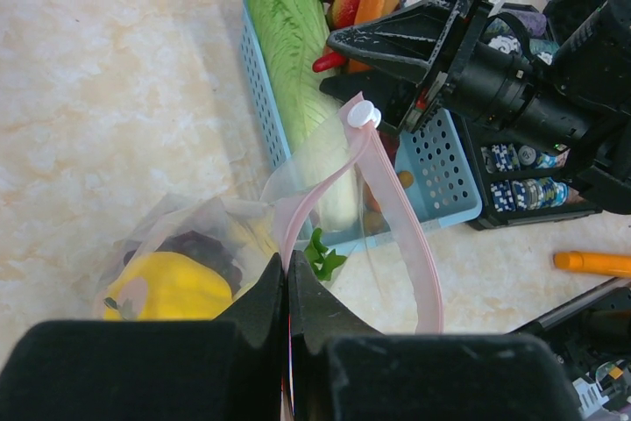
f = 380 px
Input: How far is the yellow fruit @ (173, 289) from the end of the gripper fingers in m?
Output: 0.151
Input: How far is the bag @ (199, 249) from the end of the gripper fingers in m?
Output: 0.195
